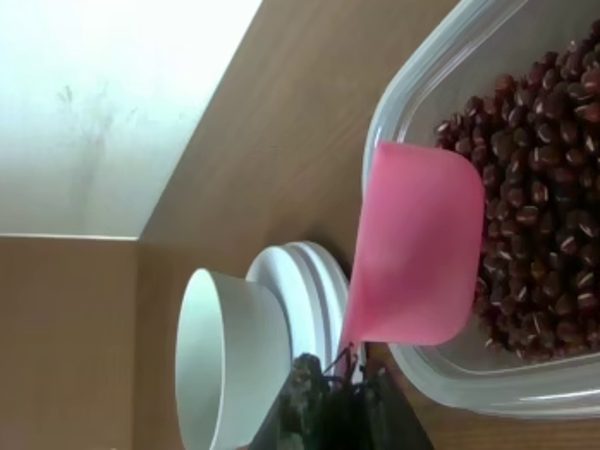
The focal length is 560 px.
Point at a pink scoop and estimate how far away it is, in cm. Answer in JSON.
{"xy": [420, 227], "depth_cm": 10.9}
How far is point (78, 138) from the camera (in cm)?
80.1
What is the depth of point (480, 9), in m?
0.168
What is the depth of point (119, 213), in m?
1.057
